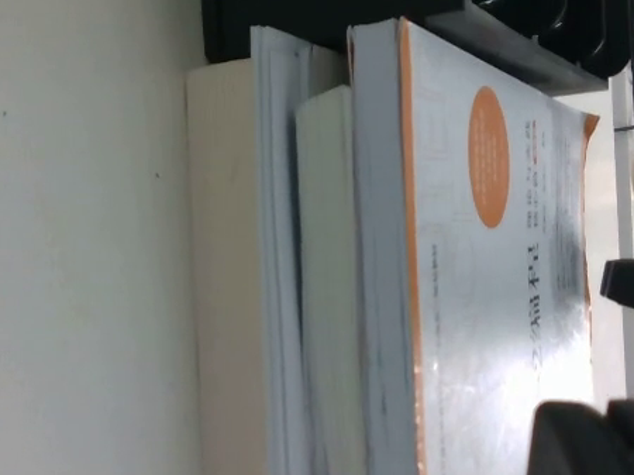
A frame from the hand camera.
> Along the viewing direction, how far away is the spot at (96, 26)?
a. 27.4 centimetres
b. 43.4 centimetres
a
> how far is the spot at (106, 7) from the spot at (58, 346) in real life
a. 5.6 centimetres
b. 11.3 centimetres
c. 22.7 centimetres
b
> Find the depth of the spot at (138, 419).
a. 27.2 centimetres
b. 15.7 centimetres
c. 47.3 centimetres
a
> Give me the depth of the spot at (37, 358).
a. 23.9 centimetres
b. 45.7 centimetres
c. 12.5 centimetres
a
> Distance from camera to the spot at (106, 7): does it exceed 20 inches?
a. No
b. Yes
a
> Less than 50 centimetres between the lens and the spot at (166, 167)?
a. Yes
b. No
a
